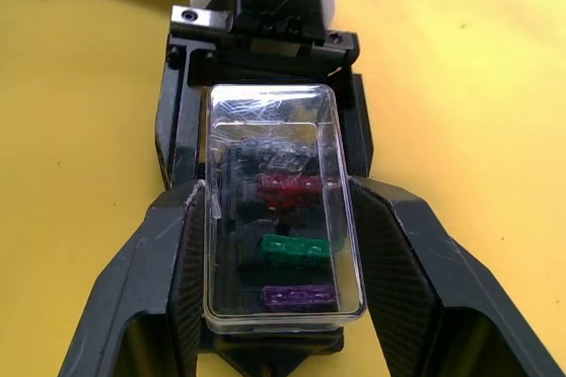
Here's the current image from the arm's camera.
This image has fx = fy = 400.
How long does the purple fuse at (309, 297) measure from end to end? 18 millimeters
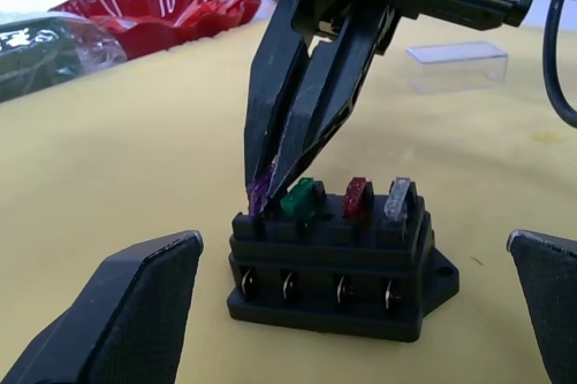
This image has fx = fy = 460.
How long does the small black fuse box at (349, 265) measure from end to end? 78 millimeters
